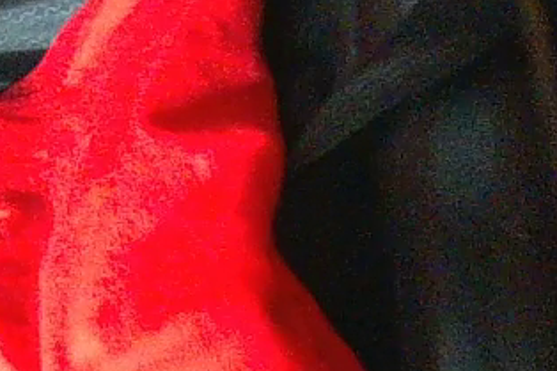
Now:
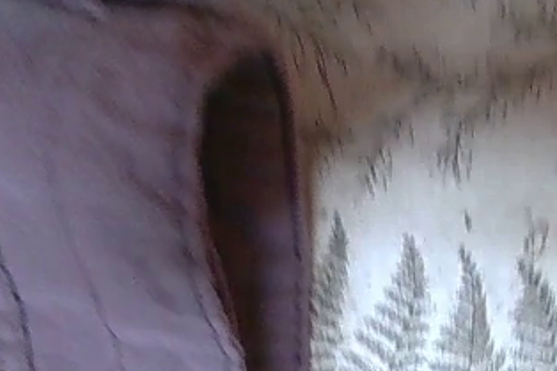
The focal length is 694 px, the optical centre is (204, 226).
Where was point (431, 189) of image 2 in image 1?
out of view
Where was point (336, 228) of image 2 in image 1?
out of view
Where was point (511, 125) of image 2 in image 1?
out of view
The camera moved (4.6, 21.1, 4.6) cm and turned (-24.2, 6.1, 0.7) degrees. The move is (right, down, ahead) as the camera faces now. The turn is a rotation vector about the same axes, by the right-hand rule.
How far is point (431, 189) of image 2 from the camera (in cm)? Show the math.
In image 1: out of view, so can't triangulate
Depth by eye ~ 15.8 cm
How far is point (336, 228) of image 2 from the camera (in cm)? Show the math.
In image 1: out of view, so can't triangulate
Depth by eye ~ 17.0 cm
